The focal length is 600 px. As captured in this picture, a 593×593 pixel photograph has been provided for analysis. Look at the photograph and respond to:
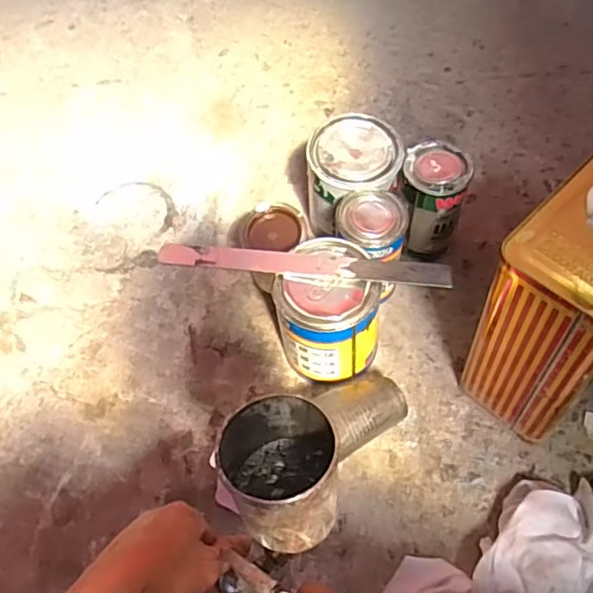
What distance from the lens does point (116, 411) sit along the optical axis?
0.673 meters

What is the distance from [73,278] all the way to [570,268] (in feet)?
1.893

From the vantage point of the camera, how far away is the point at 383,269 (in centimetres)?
57.6

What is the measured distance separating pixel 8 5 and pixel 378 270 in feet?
2.846

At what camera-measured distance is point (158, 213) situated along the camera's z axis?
799 millimetres

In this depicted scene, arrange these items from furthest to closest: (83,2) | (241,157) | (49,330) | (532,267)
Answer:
(83,2) > (241,157) > (49,330) > (532,267)

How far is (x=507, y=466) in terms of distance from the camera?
604 mm

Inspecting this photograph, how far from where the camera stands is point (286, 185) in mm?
804

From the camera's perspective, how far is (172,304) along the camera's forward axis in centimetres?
74.0

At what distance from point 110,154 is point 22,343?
293 mm

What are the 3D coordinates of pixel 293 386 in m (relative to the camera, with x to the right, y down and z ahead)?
(-0.004, 0.100, 0.668)

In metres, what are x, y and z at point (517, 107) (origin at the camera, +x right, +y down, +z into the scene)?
(0.305, -0.261, 0.832)

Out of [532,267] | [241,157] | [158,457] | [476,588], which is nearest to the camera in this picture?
[532,267]

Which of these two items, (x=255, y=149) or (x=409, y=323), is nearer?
(x=409, y=323)

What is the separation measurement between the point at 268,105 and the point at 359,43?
0.586 ft

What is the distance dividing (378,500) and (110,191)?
1.725 ft

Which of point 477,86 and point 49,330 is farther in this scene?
point 477,86

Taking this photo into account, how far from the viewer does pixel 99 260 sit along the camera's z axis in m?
0.767

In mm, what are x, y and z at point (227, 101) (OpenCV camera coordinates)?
(-101, -287, 884)

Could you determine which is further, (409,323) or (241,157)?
(241,157)

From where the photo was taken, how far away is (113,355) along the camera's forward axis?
0.706 meters

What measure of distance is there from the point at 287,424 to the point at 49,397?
0.364 m

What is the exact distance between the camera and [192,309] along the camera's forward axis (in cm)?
73.9
